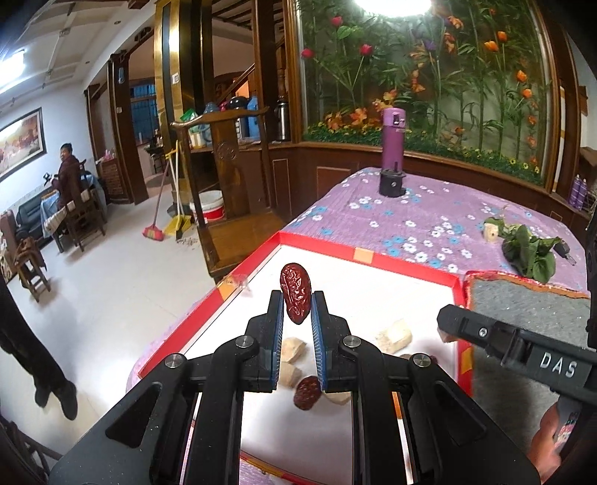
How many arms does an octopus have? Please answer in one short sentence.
An octopus has eight arms.
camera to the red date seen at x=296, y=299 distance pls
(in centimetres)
11.5
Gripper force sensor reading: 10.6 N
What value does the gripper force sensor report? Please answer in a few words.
10.6 N
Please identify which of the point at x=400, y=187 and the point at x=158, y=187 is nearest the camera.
point at x=400, y=187
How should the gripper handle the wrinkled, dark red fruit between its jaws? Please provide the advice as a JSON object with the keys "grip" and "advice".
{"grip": "gentle", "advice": "Apply light, steady pressure so that the fruit is neither crushed nor dropped."}
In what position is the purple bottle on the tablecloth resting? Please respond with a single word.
Upright
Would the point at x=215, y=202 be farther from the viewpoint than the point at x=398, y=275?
Yes.
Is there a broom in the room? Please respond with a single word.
Yes
